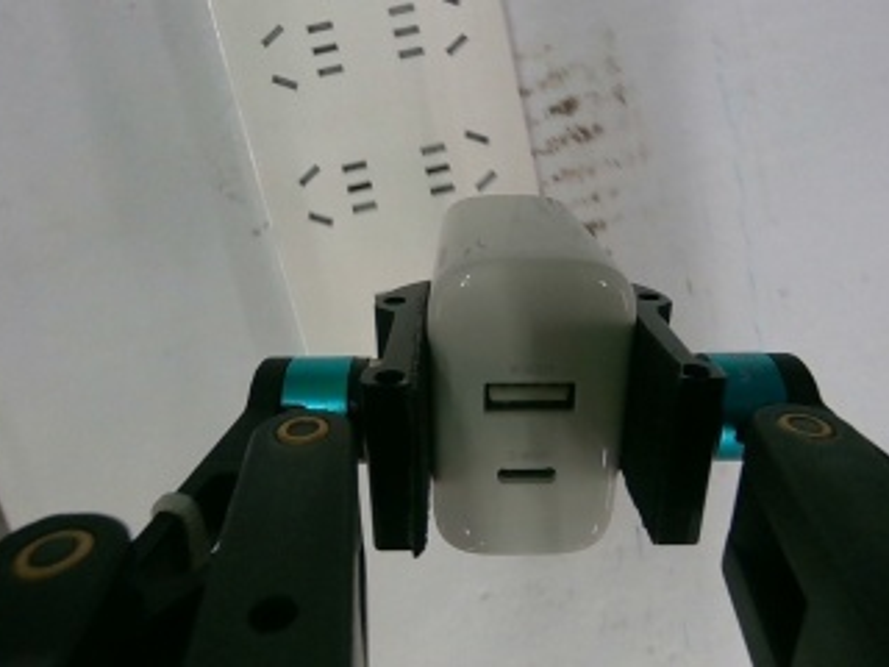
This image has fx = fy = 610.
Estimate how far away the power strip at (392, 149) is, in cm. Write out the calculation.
Physical span: about 8.5 cm
Endpoints: (261, 182), (522, 117)
Span in pixels = sqrt((522 - 261)^2 + (182 - 117)^2) = 269 px
Depth = focal length * physical span / span in pixels = 610 * 8.5 / 269 = 19.3 cm
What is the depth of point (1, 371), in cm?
21.9
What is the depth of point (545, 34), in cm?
21.4
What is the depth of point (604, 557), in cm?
25.4
